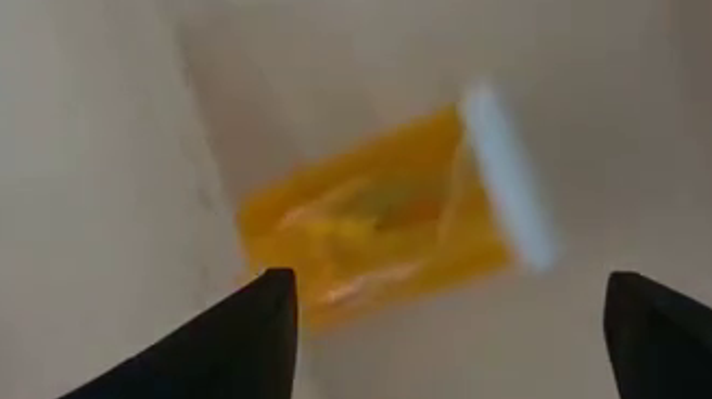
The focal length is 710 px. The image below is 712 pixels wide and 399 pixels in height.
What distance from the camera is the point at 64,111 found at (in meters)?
0.212

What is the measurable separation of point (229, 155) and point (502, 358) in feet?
0.317

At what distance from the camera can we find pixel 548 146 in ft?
0.602

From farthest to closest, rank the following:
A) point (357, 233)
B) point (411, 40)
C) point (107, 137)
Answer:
1. point (107, 137)
2. point (411, 40)
3. point (357, 233)

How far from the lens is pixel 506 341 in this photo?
19.5cm

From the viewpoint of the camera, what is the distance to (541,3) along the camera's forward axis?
7.00 inches

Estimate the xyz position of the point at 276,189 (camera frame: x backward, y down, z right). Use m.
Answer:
(-0.197, -0.003, -0.022)

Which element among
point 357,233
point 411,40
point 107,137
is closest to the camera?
point 357,233

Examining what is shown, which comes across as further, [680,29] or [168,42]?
[168,42]

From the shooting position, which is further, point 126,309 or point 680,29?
point 126,309

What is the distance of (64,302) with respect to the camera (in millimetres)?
223

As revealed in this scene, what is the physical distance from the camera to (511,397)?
198 mm

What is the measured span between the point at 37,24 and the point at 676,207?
186 millimetres

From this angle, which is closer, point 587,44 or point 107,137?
point 587,44

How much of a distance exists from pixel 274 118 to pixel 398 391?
86 mm

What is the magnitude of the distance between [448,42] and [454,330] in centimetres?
8.0

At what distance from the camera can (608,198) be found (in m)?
0.182

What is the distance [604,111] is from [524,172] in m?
0.026

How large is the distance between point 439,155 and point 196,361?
93 mm

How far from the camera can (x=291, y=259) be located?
0.559ft

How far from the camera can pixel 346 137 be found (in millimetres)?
195

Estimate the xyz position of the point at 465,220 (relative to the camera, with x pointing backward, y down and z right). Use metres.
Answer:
(-0.153, 0.005, 0.024)

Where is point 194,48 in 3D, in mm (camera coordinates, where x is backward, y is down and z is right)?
(-200, -42, -45)
